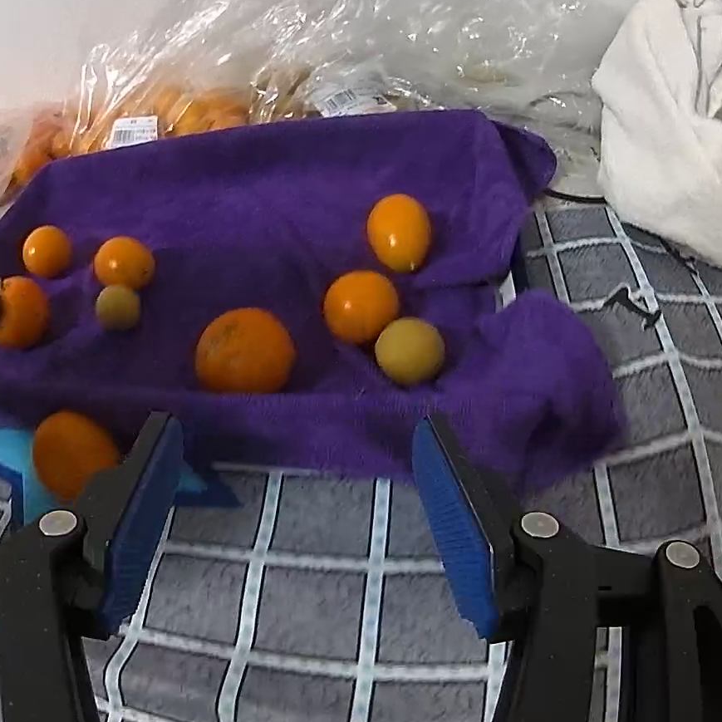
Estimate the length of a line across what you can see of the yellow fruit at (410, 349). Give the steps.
True size: about 2.8 cm
Endpoints: (376, 363), (442, 338)
Size in the image = sqrt((442 - 376)^2 + (363 - 338)^2) = 71 px
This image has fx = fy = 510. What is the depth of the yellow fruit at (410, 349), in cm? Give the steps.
Distance from the camera = focal length * true size / size in the image = 510 * 2.8 / 71 = 20.1 cm
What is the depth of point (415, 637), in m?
0.138
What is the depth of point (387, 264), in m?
0.244
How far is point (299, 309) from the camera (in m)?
0.246
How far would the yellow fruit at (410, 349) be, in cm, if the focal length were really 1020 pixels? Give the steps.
Distance from the camera = focal length * true size / size in the image = 1020 * 2.8 / 71 = 40.2 cm
